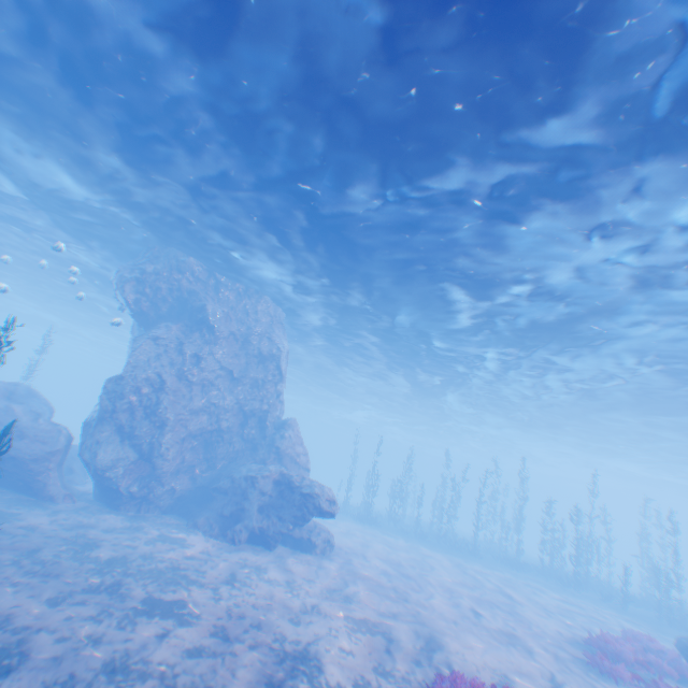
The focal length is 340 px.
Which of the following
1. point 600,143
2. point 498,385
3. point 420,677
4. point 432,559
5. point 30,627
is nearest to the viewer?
point 30,627

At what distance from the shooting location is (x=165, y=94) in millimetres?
10164

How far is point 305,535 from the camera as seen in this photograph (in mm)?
15844

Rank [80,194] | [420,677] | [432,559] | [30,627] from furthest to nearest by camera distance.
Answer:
[432,559]
[80,194]
[420,677]
[30,627]

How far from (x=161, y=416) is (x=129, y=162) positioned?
34.7 ft

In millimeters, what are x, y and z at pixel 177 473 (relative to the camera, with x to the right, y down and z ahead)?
(-7966, 6213, 16500)

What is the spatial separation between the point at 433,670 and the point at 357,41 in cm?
1468

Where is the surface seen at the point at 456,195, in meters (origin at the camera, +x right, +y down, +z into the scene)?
(3.59, -4.76, 11.00)

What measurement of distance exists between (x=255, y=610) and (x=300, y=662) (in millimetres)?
2256

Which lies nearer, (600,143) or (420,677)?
(420,677)

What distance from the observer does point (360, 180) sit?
11.4 metres

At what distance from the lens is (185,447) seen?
17.0 meters

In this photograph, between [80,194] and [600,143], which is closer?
[600,143]

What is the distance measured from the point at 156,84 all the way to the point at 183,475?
1560 cm

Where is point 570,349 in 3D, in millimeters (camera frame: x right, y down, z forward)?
(12334, 322, 18750)

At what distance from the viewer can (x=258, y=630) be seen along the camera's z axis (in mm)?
7949

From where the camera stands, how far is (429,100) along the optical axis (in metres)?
8.53

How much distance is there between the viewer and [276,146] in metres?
11.0

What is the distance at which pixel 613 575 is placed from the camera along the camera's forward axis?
130ft

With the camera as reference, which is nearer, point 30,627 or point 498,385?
point 30,627

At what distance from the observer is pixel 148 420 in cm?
1541

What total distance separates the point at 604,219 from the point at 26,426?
22.8 metres

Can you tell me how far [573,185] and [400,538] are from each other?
84.7 feet
